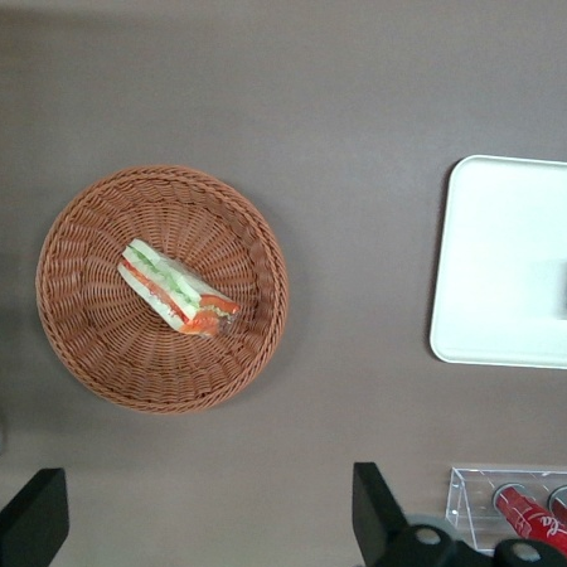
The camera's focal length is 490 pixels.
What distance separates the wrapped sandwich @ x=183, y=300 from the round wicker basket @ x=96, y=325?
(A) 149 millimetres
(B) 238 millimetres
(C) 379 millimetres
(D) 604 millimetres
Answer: (A)
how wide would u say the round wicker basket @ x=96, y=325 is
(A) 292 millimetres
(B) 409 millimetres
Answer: (A)
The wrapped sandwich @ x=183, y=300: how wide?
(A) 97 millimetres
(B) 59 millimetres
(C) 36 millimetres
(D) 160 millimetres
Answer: (B)
